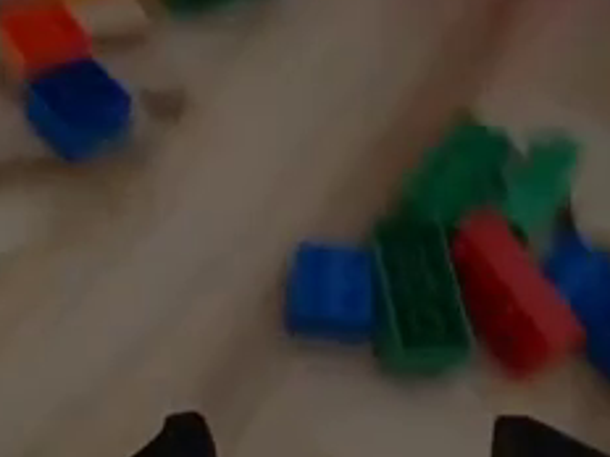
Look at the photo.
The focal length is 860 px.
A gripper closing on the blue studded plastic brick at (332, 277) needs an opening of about 33 mm.
